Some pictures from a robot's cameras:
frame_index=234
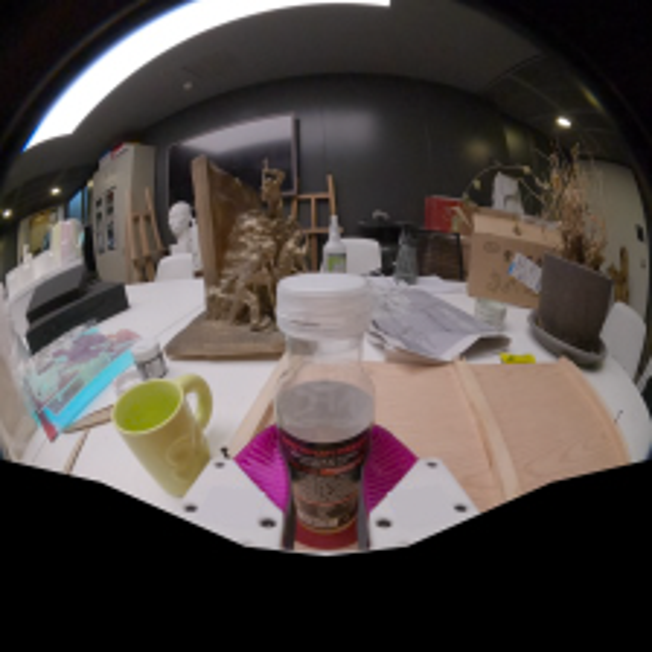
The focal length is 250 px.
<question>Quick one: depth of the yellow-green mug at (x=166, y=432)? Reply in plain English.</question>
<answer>Maybe 6.1 inches.</answer>
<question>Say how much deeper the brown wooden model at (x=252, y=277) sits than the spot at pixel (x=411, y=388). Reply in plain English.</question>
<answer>That's about 3.9 inches.</answer>
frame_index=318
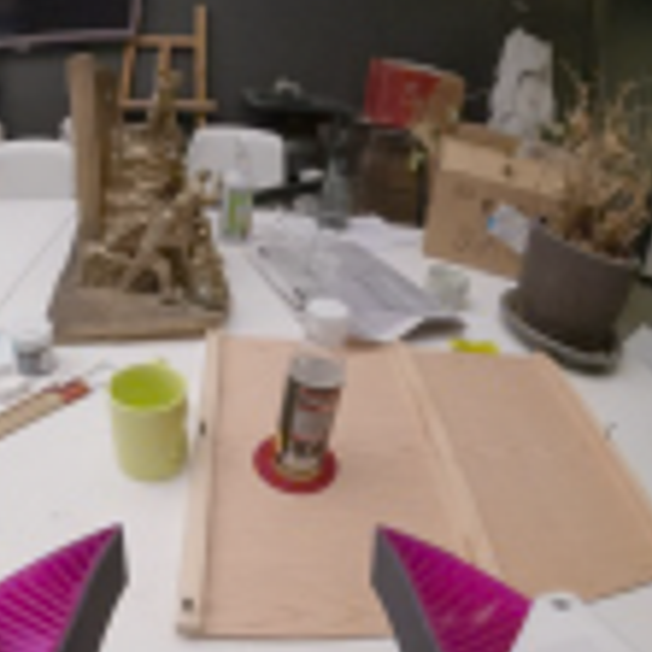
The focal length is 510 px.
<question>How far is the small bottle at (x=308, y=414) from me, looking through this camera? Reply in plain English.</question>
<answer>Estimated at 18.6 inches.</answer>
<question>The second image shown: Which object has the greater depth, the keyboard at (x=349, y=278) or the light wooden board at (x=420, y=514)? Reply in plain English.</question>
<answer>The keyboard, I'd say.</answer>
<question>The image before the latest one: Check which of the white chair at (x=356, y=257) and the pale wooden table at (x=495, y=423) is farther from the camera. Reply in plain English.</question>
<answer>That's the white chair.</answer>
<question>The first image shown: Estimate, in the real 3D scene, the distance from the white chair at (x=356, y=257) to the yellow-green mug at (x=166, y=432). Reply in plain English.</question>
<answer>About 62.9 inches.</answer>
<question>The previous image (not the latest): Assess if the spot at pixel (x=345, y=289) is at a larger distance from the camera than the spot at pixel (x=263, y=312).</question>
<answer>No</answer>
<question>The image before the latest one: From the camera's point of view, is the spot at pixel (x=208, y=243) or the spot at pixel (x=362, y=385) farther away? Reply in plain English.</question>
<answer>My answer is the spot at pixel (x=208, y=243).</answer>
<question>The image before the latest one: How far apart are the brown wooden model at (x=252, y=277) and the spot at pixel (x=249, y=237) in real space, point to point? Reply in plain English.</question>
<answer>About 6.1 inches, straight-line.</answer>
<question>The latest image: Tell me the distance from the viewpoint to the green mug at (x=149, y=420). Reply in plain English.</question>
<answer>The depth is 17.3 inches.</answer>
